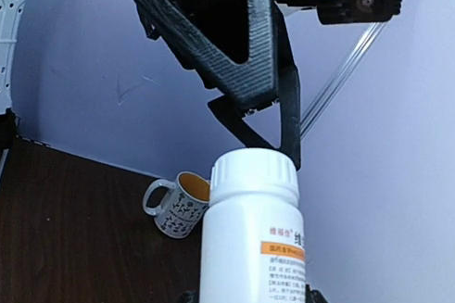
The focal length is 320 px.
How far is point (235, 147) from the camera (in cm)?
90.7
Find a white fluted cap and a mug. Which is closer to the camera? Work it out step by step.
White fluted cap: at (246, 170), depth: about 9.2 cm
Mug: at (183, 206), depth: about 58.2 cm
Compare the depths: 9.2 < 58.2
Answer: white fluted cap
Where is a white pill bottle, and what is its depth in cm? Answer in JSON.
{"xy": [253, 255], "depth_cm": 7.7}
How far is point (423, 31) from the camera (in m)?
0.73
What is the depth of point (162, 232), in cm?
61.7
